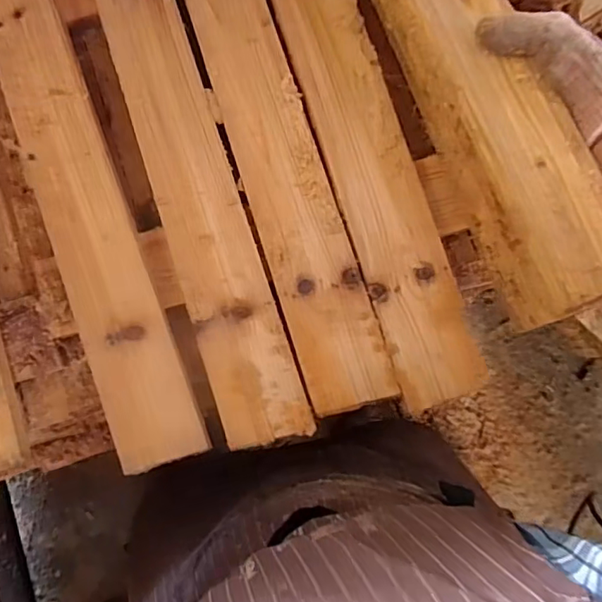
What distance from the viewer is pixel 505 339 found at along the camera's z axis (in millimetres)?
1322

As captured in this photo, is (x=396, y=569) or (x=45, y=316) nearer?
(x=396, y=569)

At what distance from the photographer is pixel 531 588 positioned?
0.269 meters

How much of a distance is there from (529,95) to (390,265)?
16.8 centimetres

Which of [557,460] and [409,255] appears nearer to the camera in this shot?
[409,255]

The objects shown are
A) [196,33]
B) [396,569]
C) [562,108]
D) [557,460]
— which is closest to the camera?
[396,569]

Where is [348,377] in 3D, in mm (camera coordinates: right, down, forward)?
(37, 60, 447)

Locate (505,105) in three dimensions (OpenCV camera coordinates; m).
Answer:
(0.155, -0.152, 0.417)

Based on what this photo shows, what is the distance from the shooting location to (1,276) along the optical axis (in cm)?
46.8

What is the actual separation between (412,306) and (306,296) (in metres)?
0.088

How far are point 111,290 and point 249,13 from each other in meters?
0.285

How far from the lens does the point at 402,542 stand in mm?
326

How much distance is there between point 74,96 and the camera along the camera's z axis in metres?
0.449

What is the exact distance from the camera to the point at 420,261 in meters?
0.457

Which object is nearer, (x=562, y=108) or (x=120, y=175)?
(x=562, y=108)

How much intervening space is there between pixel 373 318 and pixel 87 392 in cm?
26.0

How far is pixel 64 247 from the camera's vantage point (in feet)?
1.430

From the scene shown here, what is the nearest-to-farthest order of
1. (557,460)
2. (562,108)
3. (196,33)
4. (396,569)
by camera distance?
1. (396,569)
2. (562,108)
3. (196,33)
4. (557,460)

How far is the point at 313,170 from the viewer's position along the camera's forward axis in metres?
0.460

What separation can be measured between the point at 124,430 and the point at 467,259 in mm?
339

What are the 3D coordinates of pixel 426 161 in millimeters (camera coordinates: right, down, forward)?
(113, -129, 494)

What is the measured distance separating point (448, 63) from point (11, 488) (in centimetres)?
125.7

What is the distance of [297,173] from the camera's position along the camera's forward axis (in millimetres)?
459
